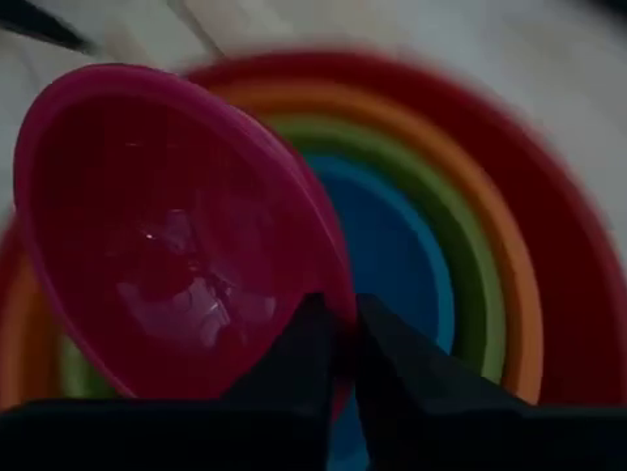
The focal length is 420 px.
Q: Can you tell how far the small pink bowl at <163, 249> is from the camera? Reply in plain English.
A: Somewhere near 0.139 meters.
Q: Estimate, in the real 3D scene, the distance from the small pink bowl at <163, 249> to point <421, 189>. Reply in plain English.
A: ~0.122 meters
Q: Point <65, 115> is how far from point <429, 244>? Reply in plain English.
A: ~0.153 meters
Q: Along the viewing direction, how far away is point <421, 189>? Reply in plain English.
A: It's 0.203 meters away.
